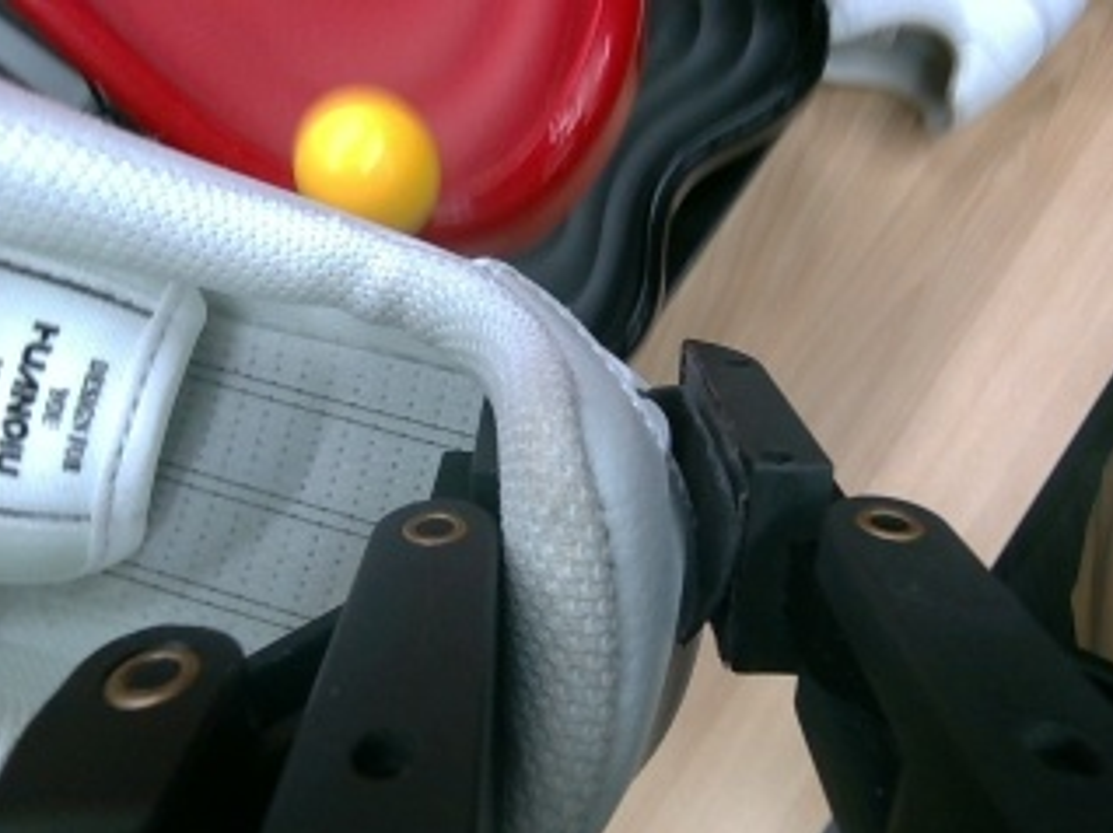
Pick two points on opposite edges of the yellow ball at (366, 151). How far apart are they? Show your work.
Physical size: about 3.0 cm
Edges: (299, 127), (440, 178)
Size in the image = sqrt((440 - 299)^2 + (178 - 127)^2) = 150 px
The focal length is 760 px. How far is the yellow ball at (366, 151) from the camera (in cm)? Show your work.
Depth = focal length * physical size / size in the image = 760 * 3.0 / 150 = 15.2 cm
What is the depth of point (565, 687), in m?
0.074
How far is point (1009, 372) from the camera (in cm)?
45.9
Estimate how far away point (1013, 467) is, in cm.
45.2
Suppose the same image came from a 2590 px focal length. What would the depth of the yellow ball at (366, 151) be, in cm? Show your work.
Depth = focal length * physical size / size in the image = 2590 * 3.0 / 150 = 51.8 cm
